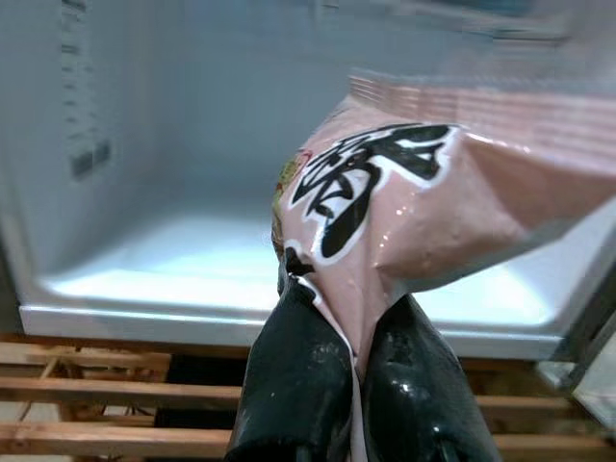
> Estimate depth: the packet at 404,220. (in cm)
6.2 centimeters
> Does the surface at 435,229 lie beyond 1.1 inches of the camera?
Yes
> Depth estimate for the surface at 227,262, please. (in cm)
30.0 centimeters
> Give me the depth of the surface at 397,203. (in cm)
6.3 centimeters
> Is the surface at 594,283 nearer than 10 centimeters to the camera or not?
No
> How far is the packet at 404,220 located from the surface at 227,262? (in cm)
25.2 centimeters
